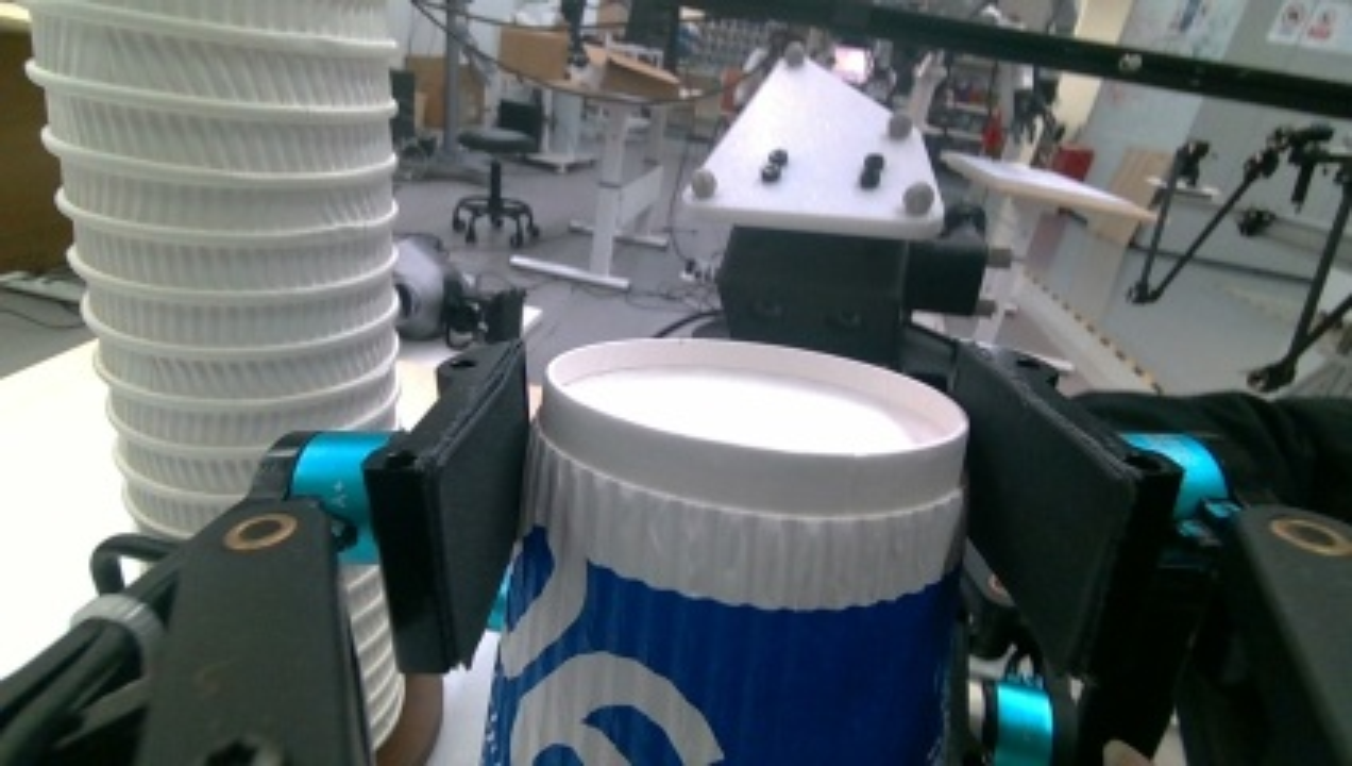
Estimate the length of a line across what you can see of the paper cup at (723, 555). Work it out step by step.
True span ~ 5.3 cm
Edges: (524, 549), (954, 563)
Span in pixels = sqrt((954 - 524)**2 + (563 - 549)**2) = 430 px
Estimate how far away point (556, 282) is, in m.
2.759
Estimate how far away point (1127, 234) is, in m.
3.532
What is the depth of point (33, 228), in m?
2.006
